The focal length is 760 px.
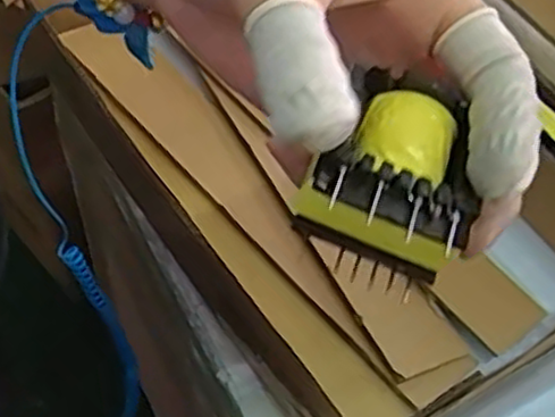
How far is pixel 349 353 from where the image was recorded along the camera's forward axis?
41.0 centimetres

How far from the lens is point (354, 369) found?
40.7cm

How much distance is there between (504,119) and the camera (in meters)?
0.192

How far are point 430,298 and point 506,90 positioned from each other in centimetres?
24.6

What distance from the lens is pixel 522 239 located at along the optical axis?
0.476 metres

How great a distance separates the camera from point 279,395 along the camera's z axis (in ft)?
1.357

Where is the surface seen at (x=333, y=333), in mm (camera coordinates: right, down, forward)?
(30, 69, 415)

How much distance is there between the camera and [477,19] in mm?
208

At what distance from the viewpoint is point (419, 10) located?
8.37 inches

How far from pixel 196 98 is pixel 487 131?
32.8 cm

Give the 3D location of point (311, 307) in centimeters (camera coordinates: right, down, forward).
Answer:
(1.8, 5.5, 41.8)

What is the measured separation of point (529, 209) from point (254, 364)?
19.3cm

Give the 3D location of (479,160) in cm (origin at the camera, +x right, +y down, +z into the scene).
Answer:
(4.9, -1.1, 18.9)

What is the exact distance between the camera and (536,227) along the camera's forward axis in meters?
0.476

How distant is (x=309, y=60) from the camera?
181 mm

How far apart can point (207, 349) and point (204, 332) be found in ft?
0.034
